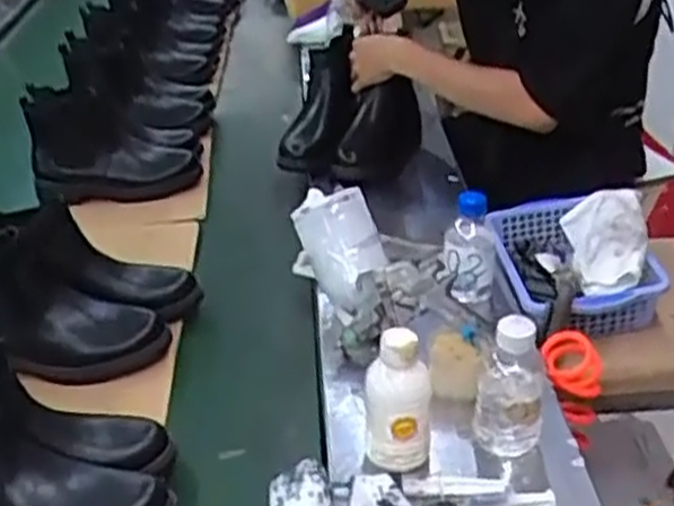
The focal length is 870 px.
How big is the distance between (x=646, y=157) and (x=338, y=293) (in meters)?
0.939

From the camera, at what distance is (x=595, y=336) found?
1.033 m

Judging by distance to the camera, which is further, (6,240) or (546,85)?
(546,85)

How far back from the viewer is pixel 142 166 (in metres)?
1.375

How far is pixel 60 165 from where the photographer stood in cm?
132.3

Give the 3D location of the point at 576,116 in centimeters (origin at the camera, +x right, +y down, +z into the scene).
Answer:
(37.6, -21.4, 137.6)

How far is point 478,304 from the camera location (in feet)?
3.393

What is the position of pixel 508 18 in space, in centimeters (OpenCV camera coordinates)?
(26.5, -36.1, 134.7)

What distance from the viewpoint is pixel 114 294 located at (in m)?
1.010

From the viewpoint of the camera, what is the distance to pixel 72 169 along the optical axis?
1335 millimetres

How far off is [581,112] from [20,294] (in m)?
0.894

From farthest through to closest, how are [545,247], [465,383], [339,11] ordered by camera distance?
1. [339,11]
2. [545,247]
3. [465,383]

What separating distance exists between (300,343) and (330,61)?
0.466 metres

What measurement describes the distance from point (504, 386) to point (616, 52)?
0.766m

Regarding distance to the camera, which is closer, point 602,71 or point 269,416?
point 269,416

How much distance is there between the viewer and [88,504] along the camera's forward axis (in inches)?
29.06

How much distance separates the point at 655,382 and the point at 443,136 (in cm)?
62.8

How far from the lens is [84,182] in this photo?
1325 millimetres

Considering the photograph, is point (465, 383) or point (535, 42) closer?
point (465, 383)

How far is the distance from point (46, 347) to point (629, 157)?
1092mm

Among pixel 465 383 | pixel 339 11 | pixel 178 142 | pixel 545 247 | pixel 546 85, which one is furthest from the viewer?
pixel 339 11

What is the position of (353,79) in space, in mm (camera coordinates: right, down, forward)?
(26, -269, 1346)

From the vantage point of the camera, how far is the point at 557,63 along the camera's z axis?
130.2cm
